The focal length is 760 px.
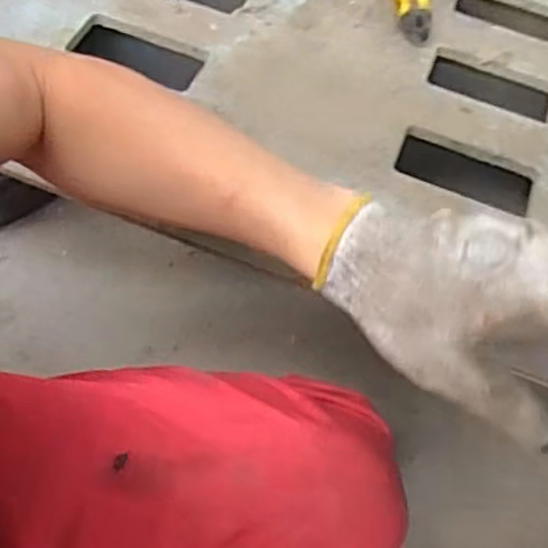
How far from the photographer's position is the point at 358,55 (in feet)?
2.145

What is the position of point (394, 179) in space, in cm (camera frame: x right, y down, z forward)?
(9.3, -7.3, 58.5)

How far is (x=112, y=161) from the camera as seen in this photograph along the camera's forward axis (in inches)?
17.80

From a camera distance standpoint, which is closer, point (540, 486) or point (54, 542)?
point (54, 542)

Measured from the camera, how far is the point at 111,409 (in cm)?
55.8

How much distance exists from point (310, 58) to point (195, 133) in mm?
236

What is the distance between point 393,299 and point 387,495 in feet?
0.722

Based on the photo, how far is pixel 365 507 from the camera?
56.4cm

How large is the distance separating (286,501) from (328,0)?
43.7cm

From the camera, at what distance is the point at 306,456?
22.01 inches

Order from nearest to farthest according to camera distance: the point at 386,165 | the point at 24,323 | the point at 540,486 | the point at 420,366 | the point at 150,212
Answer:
the point at 420,366 < the point at 150,212 < the point at 386,165 < the point at 540,486 < the point at 24,323

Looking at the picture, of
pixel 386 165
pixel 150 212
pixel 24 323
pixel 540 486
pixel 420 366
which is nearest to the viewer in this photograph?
pixel 420 366

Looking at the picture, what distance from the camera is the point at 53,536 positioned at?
0.513 metres

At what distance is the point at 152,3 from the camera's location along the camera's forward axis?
2.166 feet

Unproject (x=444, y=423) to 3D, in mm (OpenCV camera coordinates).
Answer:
(200, 175, 901)

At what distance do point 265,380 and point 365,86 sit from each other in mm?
259

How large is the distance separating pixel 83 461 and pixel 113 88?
0.853ft

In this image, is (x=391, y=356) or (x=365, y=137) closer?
(x=391, y=356)

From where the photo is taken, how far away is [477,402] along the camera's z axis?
400mm

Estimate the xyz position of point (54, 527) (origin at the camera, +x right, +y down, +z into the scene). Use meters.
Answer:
(-0.148, 0.170, 0.515)

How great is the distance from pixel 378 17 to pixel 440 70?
0.076m

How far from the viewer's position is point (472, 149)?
613mm

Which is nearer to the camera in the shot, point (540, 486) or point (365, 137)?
point (365, 137)
